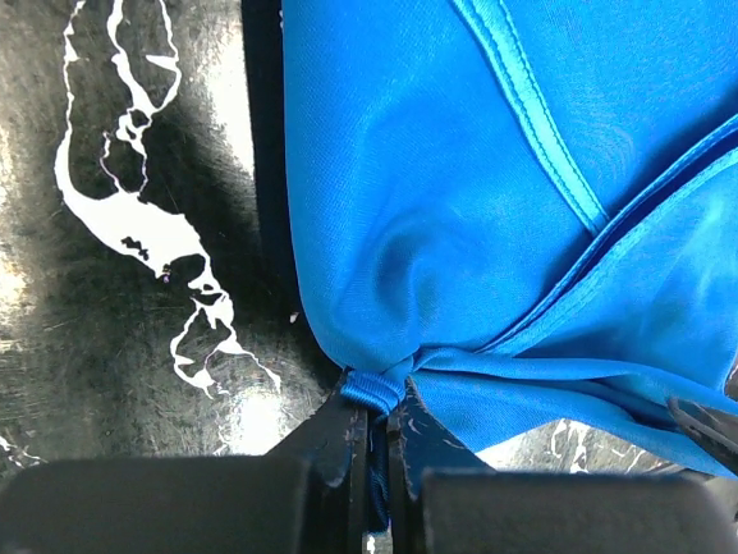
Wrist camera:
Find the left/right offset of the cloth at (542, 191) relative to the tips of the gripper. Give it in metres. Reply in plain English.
The arm's lateral step to align the jaws with the cloth at (542, 191) is 0.049 metres to the right.
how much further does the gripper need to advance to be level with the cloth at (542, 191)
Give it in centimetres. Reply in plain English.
Measured along the approach axis, the fingertips are short of the cloth at (542, 191) by 4.5 centimetres.
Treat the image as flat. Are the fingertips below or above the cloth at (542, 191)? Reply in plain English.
The fingertips appear below the cloth at (542, 191) in the image.
